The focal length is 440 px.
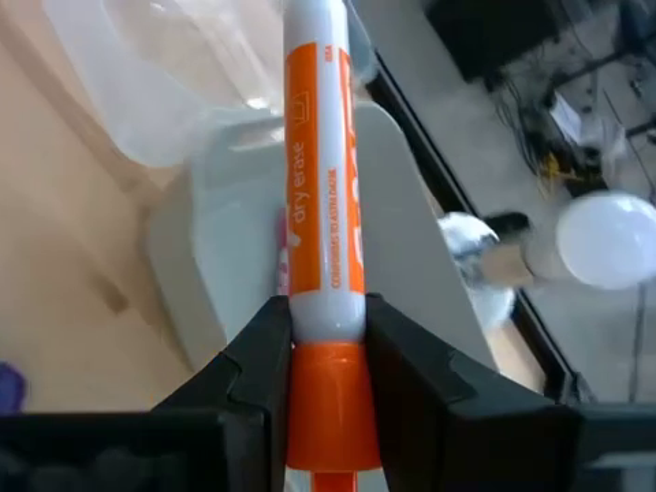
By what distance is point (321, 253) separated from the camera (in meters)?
0.097

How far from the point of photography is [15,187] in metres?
0.195

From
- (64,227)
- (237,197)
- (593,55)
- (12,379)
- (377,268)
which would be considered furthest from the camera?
(593,55)

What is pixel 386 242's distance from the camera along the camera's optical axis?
0.295 meters

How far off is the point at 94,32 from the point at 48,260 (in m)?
0.133

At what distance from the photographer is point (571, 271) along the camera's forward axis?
0.981 ft

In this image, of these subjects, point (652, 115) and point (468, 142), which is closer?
point (468, 142)

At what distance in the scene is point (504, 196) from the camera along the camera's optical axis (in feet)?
7.941

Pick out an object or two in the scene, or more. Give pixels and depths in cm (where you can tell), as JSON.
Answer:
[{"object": "orange cap", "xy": [332, 407], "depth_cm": 8.7}, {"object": "grey rectangular plastic bin", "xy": [213, 260]}]

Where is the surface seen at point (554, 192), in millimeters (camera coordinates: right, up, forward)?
(1355, 325, 2809)

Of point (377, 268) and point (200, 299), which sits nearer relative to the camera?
point (200, 299)

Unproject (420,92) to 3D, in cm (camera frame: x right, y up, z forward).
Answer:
(42.0, 70.8, 210.3)

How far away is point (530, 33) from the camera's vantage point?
2226 millimetres

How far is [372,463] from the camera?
86 millimetres

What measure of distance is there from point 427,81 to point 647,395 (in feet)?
8.735

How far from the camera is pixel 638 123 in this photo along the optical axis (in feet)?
11.036

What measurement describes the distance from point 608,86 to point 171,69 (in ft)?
12.410

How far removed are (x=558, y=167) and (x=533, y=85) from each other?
546 millimetres
